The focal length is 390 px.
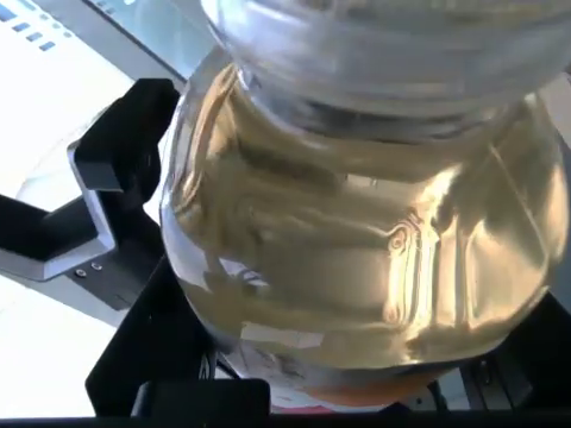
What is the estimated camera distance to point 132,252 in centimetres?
28.7

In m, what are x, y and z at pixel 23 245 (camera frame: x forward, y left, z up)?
(0.298, 0.204, -0.024)

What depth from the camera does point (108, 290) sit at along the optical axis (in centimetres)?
32.2

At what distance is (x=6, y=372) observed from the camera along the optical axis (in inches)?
49.60

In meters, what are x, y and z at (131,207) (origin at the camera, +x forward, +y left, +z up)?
(0.272, 0.109, 0.005)

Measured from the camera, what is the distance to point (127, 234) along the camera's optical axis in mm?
279

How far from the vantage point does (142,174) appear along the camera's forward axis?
0.231 meters

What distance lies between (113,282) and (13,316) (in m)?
1.357

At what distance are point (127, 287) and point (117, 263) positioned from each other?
0.030m

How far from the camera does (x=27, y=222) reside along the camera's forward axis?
1.019 feet

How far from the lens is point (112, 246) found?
0.905 feet

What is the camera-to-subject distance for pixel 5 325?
1327mm

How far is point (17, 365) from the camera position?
1275 mm

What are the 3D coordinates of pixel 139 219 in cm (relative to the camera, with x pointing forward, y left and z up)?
(28.3, 10.7, -0.4)
